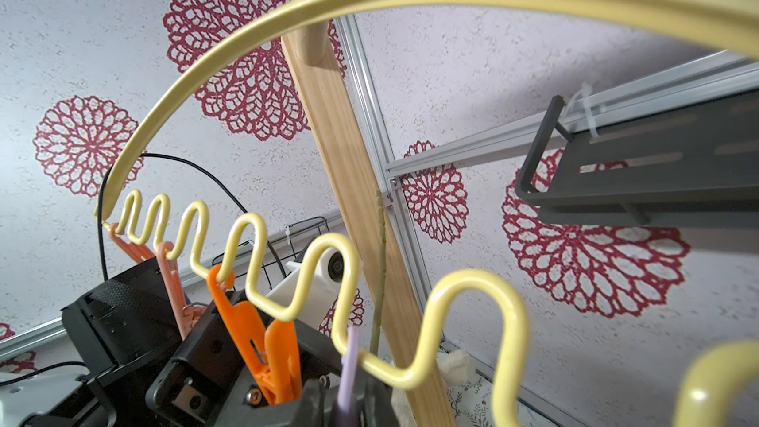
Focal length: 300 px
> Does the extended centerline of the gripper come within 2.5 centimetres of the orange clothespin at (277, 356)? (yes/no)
no
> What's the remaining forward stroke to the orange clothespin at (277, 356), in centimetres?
The orange clothespin at (277, 356): 4 centimetres.
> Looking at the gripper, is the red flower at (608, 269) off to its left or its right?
Easy: right.
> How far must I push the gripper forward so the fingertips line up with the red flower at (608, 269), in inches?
I'd say 10 inches.
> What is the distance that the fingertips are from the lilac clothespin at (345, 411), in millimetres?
Something like 14 millimetres.
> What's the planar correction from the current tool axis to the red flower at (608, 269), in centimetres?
It's 32 centimetres right and 11 centimetres down in the gripper's frame.
